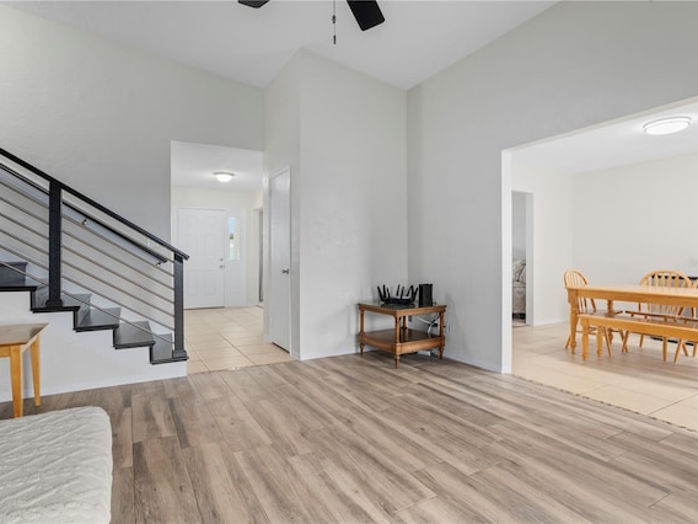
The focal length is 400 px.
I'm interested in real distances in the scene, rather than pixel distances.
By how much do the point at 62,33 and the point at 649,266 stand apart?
304 inches

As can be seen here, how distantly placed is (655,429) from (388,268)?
279cm

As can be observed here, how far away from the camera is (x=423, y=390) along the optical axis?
3.21 m

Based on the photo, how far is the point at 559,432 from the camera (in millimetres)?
2455

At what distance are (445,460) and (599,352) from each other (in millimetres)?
3043

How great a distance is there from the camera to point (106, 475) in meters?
1.20

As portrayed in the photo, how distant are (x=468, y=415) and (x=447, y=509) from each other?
1.09m

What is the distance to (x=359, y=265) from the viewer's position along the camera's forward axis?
4473 millimetres

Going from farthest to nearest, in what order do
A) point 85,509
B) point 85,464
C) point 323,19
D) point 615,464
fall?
1. point 323,19
2. point 615,464
3. point 85,464
4. point 85,509

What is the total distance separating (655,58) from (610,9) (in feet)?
1.77

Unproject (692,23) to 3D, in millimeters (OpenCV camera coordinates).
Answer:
(2047, -1419, 2424)

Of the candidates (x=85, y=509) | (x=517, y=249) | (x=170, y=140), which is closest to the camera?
(x=85, y=509)

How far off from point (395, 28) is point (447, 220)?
1.89 metres

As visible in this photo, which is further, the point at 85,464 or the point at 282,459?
the point at 282,459

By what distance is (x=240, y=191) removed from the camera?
27.5ft

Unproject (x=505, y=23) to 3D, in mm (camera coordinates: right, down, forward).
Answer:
(1349, -2053, 3465)

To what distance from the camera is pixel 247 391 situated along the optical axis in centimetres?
319

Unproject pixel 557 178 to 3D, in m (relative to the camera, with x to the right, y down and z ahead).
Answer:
(3.39, -1.35, 6.56)

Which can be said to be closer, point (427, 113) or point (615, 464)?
point (615, 464)

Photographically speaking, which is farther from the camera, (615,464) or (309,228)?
(309,228)

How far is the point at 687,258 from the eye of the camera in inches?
215

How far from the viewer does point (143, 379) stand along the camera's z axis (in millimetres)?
3443

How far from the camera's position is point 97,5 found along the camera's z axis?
3435 millimetres
